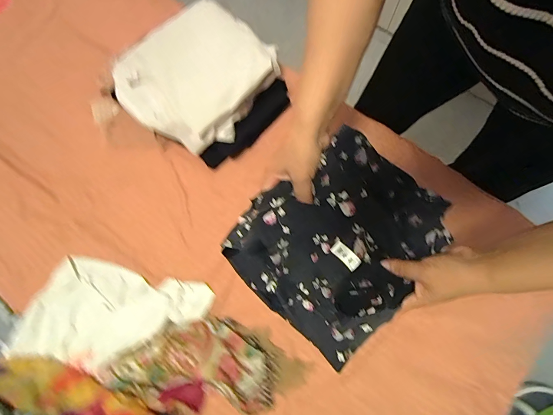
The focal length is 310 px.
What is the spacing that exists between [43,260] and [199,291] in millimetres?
307

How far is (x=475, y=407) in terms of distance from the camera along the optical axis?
538 mm

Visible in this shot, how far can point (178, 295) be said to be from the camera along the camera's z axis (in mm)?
587

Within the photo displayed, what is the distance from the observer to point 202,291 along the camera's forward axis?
0.588 metres

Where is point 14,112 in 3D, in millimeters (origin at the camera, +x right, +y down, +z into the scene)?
(-614, -222, 731)

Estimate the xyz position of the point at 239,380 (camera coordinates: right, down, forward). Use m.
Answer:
(-0.062, 0.287, 0.520)

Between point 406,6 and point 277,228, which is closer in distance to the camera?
point 277,228

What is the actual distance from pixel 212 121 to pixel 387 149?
0.377m

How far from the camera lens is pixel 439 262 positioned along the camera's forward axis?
36.2 cm

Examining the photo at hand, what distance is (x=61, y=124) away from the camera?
0.713 metres

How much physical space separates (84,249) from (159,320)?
207 millimetres

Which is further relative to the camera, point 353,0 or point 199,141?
point 199,141

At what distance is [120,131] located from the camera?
670 mm

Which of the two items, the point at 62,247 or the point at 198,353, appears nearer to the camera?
the point at 198,353

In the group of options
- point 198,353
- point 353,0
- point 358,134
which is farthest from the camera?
point 198,353

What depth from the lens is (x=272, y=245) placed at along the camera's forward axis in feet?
1.233

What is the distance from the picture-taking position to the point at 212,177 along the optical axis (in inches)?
24.97

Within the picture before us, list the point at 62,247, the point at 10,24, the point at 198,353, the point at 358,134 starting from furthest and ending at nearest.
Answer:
1. the point at 10,24
2. the point at 62,247
3. the point at 198,353
4. the point at 358,134

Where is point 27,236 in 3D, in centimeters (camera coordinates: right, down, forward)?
(-49.5, 5.8, 62.0)

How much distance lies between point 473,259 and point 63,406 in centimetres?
62.7

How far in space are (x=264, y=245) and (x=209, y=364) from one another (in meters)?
0.267

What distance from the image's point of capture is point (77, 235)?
2.024 feet

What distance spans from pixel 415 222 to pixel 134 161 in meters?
0.558
